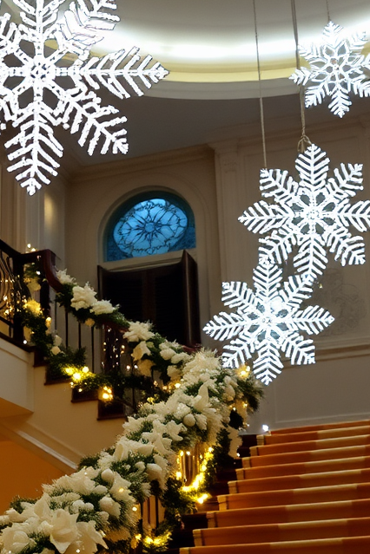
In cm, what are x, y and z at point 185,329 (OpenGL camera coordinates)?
(0, -71, -1253)

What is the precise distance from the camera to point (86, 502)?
4.90 meters

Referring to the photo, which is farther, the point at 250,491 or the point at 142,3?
the point at 142,3

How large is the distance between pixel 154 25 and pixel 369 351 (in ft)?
16.0

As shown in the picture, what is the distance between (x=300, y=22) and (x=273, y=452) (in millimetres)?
5939

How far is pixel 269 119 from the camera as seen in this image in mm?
13030

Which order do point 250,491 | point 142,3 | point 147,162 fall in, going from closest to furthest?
point 250,491, point 142,3, point 147,162

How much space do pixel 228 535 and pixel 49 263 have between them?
4.19 m

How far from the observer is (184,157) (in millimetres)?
13622

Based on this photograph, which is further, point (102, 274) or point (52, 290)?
point (102, 274)

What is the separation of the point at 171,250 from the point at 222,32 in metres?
3.02

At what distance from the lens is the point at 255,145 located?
13.2 m

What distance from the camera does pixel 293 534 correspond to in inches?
243

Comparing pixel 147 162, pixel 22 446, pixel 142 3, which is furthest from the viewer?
pixel 147 162

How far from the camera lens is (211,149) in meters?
13.4

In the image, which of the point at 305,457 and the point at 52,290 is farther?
the point at 52,290

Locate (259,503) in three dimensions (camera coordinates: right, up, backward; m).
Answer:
(0.57, -1.73, -7.08)

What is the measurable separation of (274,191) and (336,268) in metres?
4.70

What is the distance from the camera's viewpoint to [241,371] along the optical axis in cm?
896

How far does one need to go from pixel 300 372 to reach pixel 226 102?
3.58 m

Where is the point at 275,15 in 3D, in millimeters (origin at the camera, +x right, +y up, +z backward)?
(1104, 3178, -11867)

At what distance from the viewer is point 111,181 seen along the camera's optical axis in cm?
1391

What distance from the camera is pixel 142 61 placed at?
4283 millimetres
